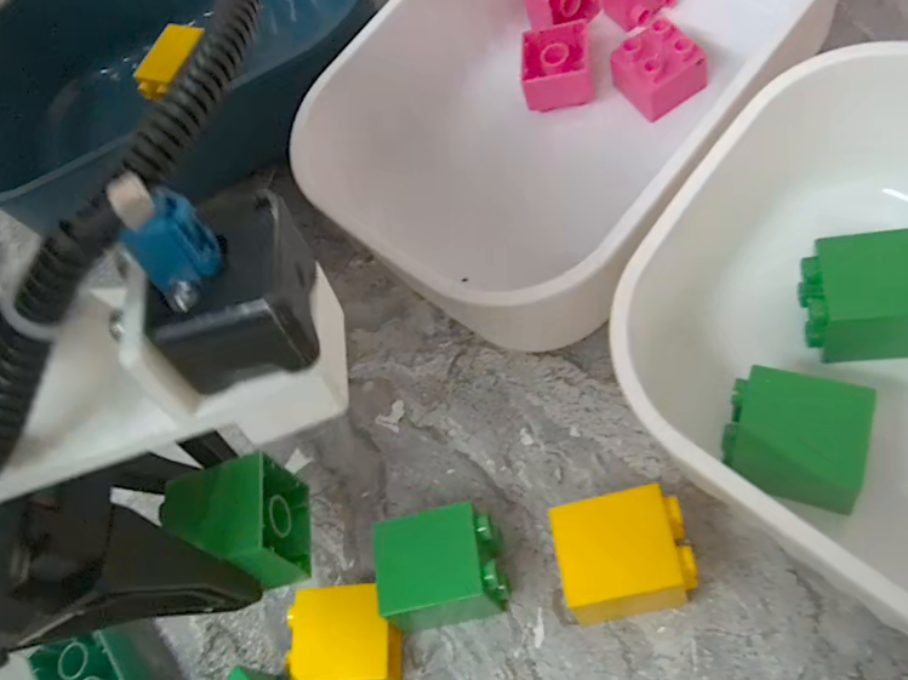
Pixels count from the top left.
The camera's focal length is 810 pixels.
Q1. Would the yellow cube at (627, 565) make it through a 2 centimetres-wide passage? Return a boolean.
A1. false

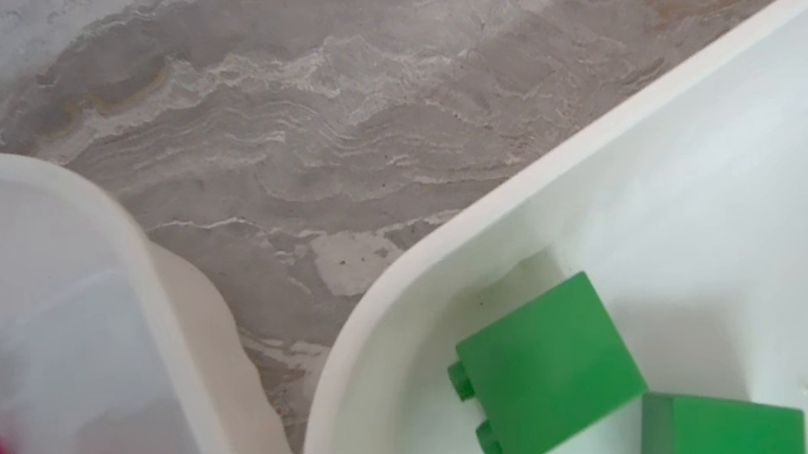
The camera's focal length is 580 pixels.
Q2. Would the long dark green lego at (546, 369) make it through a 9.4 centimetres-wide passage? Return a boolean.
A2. true

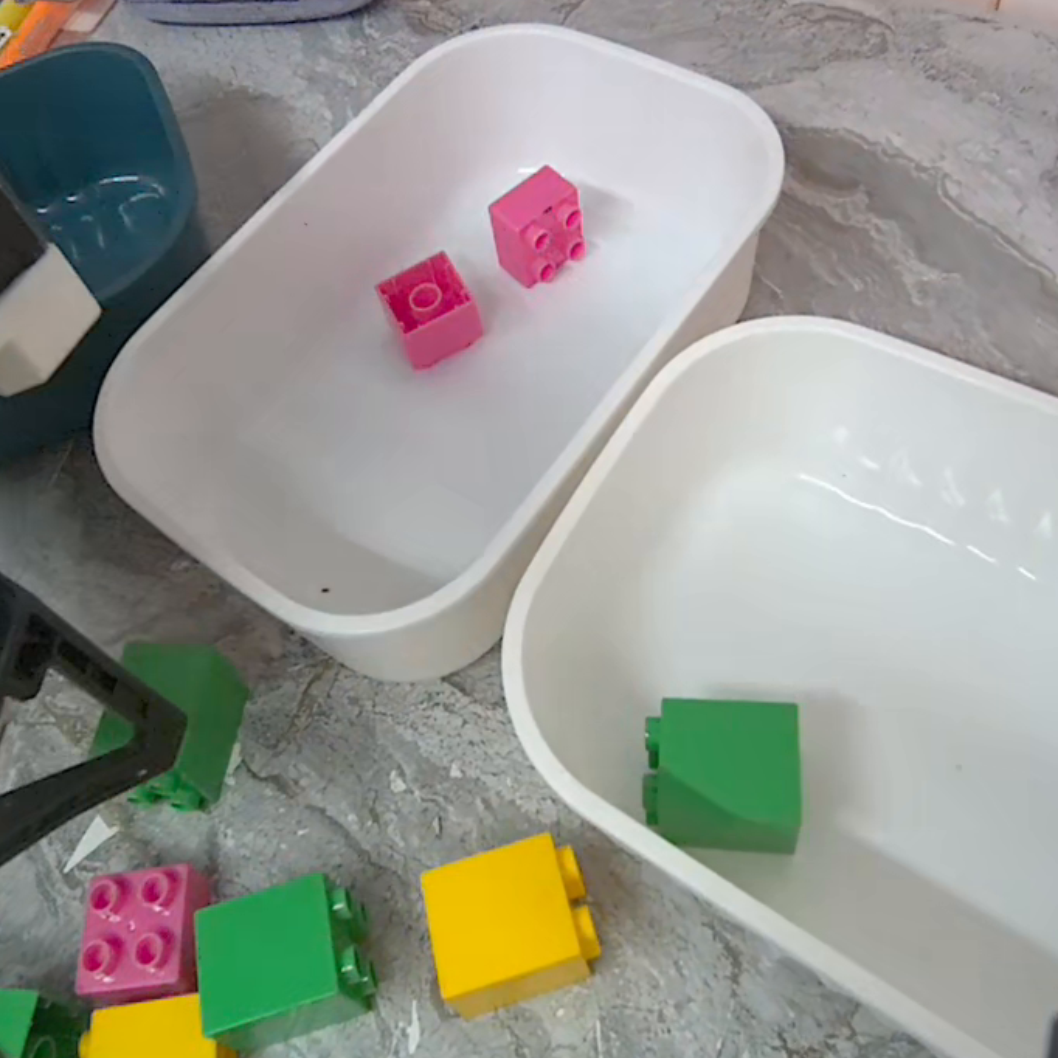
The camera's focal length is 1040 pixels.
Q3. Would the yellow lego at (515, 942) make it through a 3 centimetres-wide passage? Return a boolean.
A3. false

